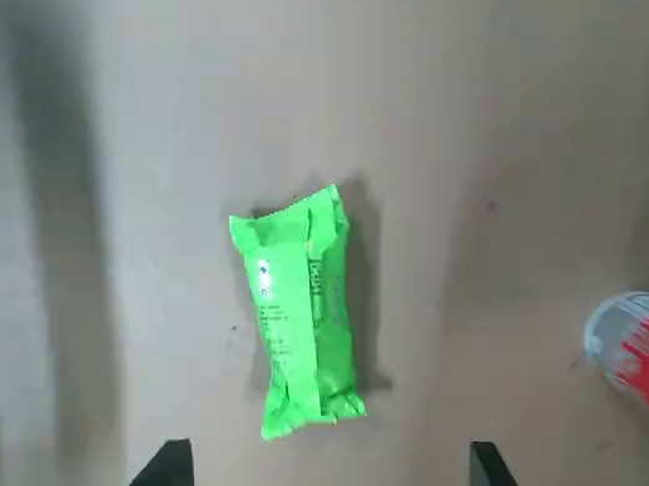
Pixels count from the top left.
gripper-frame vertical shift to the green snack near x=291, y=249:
up 5.9cm
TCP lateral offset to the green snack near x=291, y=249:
left 2.5cm
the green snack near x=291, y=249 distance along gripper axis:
8.1cm
